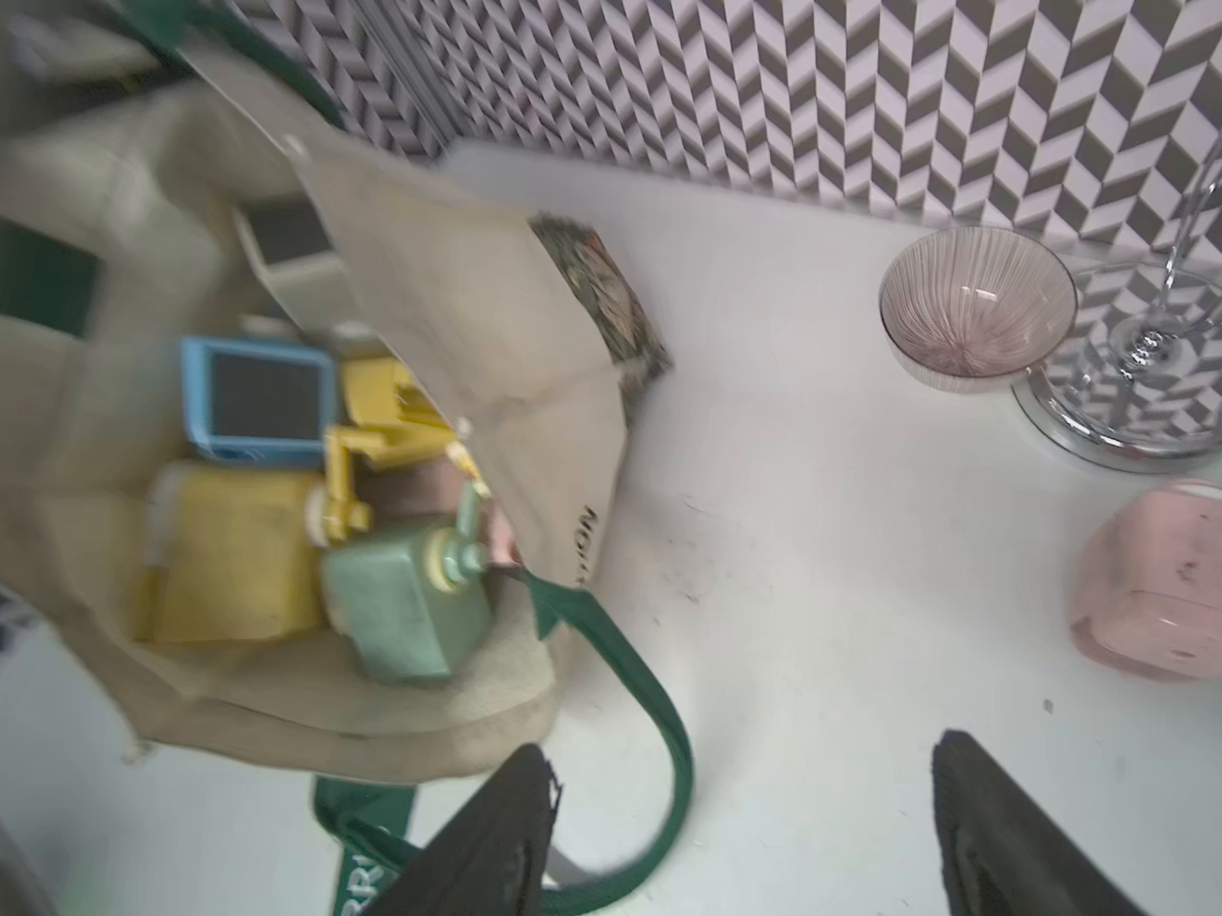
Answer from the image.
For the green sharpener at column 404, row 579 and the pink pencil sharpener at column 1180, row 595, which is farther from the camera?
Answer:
The green sharpener, by depth.
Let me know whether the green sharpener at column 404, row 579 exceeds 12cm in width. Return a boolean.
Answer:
false
